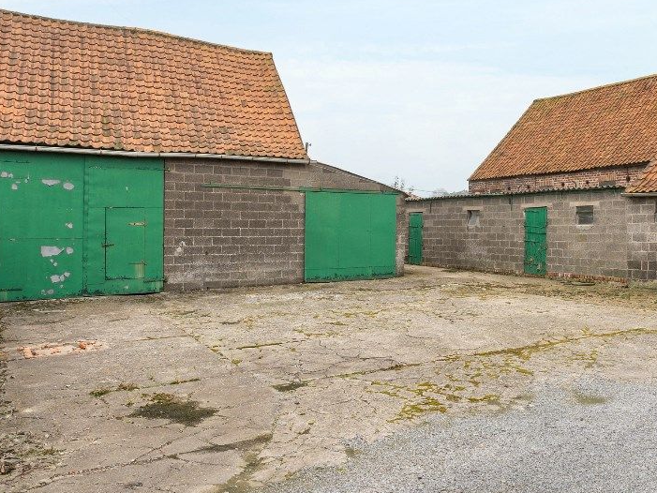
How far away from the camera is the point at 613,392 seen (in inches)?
250

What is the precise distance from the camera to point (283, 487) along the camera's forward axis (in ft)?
15.0

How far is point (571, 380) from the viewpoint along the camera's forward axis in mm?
6898

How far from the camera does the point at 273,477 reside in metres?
4.78

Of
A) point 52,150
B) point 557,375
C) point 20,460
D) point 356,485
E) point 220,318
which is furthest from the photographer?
point 52,150

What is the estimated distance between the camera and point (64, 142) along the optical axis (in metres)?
15.2

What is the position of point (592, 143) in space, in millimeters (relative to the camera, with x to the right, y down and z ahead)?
(8729, -3353, 22951)

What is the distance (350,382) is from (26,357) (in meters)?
4.05

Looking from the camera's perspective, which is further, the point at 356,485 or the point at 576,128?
the point at 576,128

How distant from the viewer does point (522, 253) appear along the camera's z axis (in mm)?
19837

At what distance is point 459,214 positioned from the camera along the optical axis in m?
22.7

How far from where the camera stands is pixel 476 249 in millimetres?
21861

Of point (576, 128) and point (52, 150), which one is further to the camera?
point (576, 128)

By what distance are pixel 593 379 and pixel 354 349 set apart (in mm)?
3015

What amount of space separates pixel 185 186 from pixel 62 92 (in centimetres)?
314

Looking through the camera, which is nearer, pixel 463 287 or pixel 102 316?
pixel 102 316

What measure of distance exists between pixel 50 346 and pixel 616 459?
7.41 meters

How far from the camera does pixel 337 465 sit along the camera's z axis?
492 cm

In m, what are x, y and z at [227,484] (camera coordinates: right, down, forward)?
(-0.55, 1.38, 4.73)

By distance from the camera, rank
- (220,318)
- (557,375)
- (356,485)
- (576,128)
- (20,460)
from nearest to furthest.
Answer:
(356,485), (20,460), (557,375), (220,318), (576,128)

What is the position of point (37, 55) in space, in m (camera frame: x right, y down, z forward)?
(-6.09, -4.17, 17.02)

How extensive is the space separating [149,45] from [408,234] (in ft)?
30.4

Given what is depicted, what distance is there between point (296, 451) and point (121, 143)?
1164 centimetres
